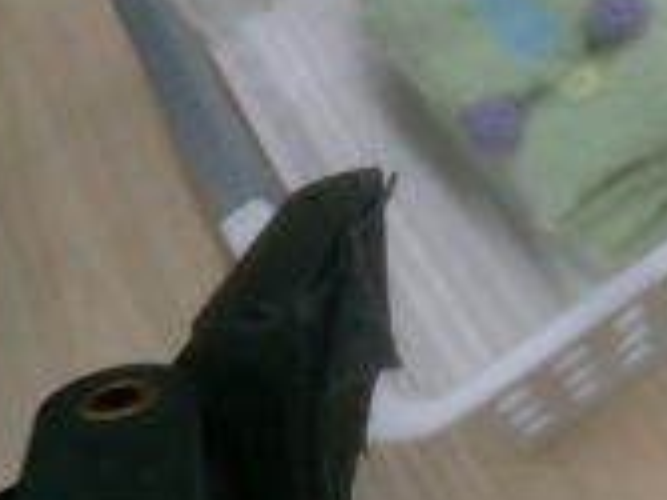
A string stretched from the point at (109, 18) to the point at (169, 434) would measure 0.315 meters.
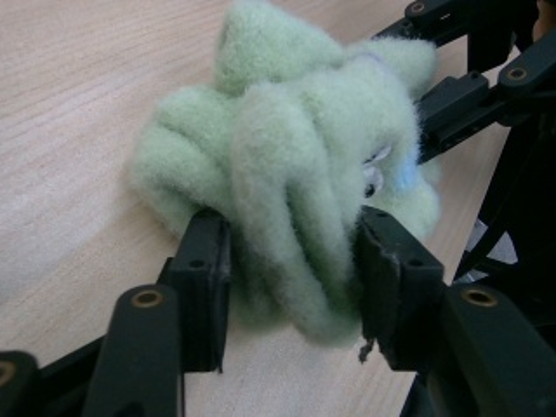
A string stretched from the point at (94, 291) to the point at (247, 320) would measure 0.041 meters.
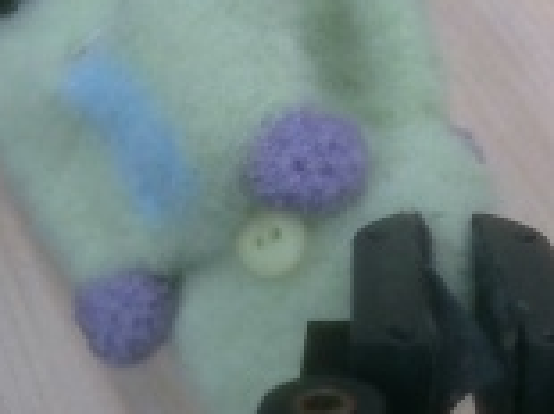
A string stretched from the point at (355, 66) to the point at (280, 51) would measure 0.011 meters.
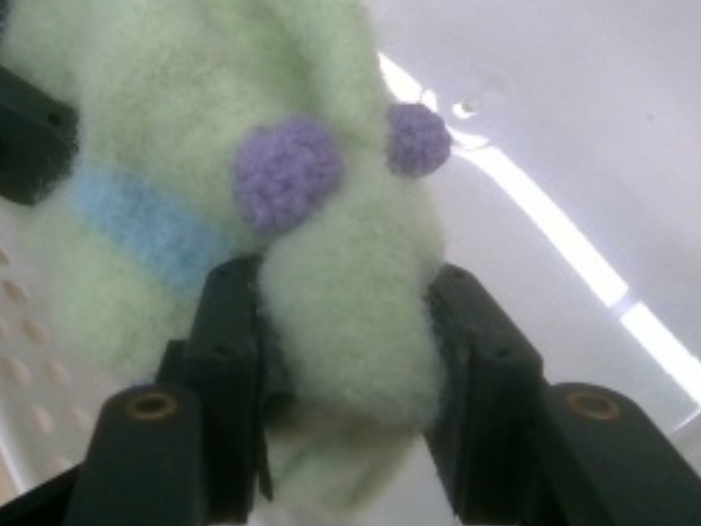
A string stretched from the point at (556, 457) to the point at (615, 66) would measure 0.137 meters.
